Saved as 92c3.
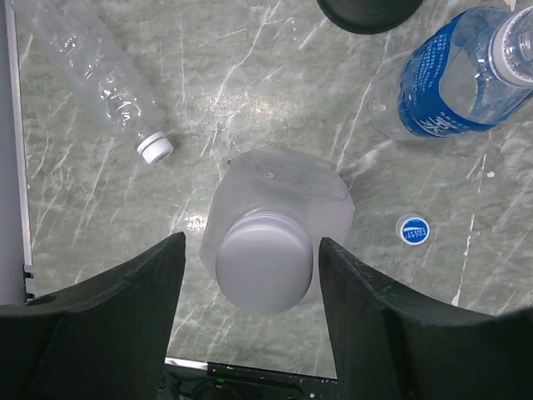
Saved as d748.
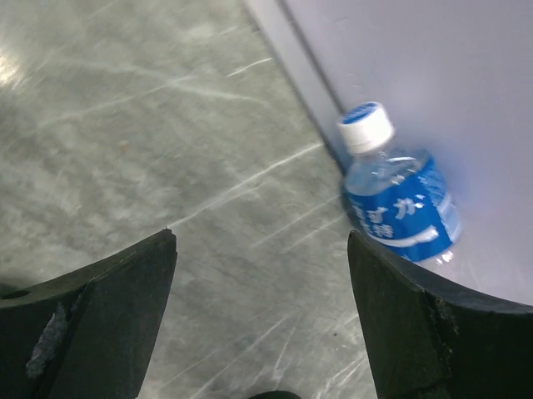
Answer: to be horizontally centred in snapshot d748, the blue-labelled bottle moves left.
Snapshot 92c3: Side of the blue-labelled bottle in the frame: right.
